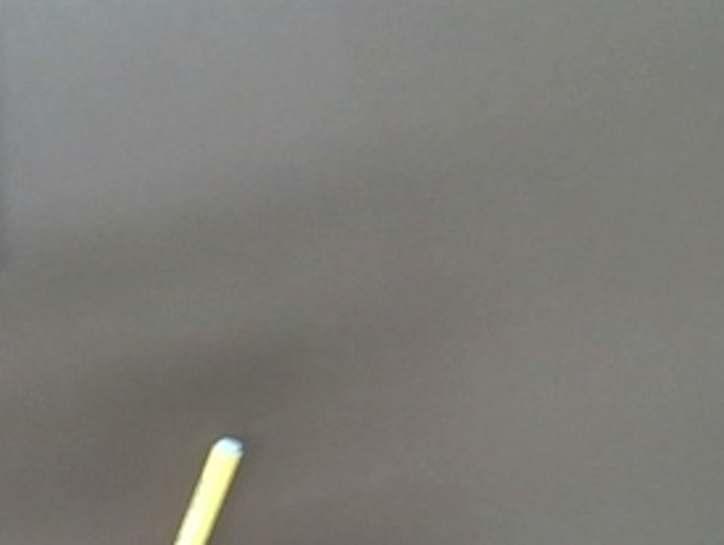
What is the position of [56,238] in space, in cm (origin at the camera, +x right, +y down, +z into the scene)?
(-16.0, -1.8, 52.0)

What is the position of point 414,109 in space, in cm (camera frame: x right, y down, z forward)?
(2.5, -8.4, 55.5)

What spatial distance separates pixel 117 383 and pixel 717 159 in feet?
1.15

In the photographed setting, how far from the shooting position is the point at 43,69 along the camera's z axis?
0.50 meters

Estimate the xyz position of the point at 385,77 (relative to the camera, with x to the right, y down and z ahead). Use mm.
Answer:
(10, -100, 548)

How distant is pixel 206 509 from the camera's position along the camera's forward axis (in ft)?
1.85

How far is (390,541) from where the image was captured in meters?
0.61

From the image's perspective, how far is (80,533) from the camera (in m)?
0.56

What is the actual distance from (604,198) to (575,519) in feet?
0.63

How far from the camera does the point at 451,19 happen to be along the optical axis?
0.55 metres

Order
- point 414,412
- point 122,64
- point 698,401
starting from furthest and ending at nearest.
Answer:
point 698,401 > point 414,412 > point 122,64

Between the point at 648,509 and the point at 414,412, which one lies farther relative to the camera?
the point at 648,509

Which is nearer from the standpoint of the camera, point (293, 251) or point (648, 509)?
point (293, 251)

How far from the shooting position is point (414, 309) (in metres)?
0.58

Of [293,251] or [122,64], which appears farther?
[293,251]

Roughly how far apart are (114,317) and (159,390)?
0.05 metres

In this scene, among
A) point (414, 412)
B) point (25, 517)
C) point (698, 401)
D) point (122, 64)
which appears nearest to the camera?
point (122, 64)

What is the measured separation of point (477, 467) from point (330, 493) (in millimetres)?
88

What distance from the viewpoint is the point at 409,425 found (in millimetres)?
594

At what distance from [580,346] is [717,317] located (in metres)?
0.08

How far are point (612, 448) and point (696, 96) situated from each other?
20.4cm

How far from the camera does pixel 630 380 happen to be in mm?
622

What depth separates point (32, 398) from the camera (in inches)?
21.02
